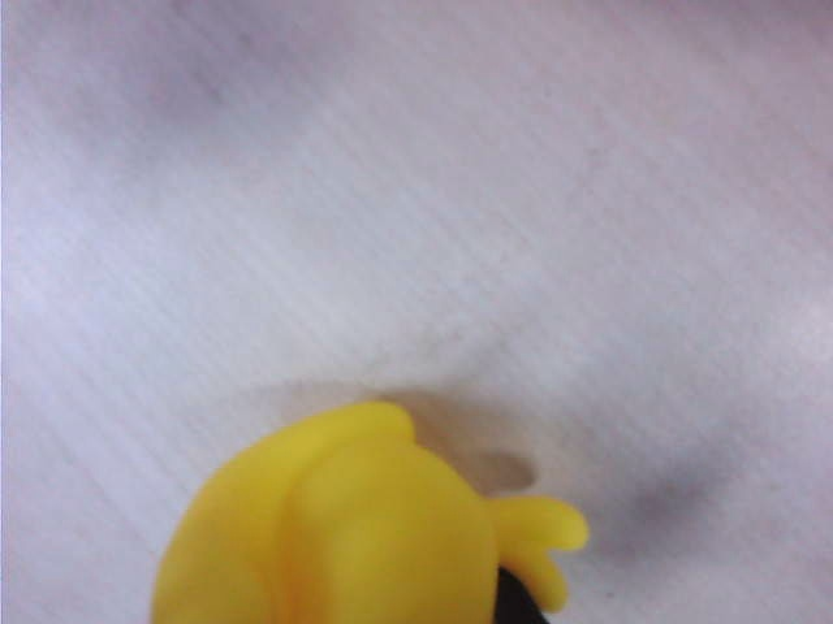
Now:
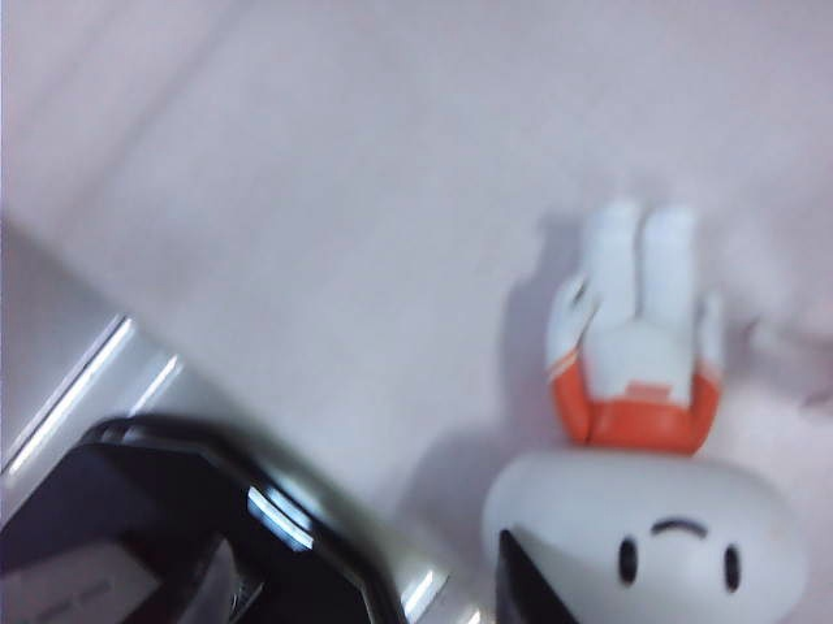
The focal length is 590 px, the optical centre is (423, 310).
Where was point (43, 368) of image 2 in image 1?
out of view
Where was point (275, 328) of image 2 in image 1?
out of view
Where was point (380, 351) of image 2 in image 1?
out of view
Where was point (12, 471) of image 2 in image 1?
out of view
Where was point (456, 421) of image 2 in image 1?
out of view
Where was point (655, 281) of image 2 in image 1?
out of view
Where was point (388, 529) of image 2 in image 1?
out of view
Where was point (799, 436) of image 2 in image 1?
out of view
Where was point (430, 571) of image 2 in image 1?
out of view
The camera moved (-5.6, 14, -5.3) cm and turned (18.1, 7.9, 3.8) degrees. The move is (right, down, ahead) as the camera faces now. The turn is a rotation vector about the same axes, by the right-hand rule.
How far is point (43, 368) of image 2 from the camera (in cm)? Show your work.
Match in image 1: out of view, so can't triangulate
Depth by eye ≈ 13.9 cm
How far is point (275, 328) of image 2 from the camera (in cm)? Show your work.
Match in image 1: out of view, so can't triangulate
Depth by eye ≈ 13.8 cm
